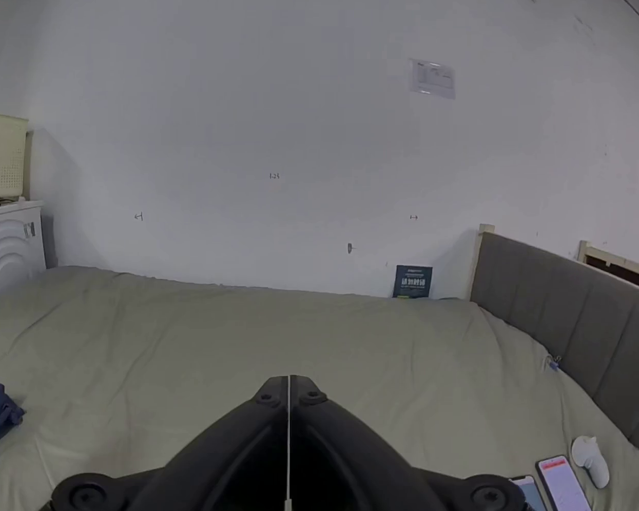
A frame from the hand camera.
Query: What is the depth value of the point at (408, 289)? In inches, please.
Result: ~51.5 inches
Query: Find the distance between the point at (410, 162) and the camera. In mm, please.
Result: ~1190 millimetres
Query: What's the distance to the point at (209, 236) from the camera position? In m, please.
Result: ~1.219 metres
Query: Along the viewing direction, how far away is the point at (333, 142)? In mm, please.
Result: ~1161 millimetres
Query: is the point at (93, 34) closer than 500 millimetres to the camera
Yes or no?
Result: no
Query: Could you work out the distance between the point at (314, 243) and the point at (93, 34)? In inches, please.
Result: ~66.8 inches
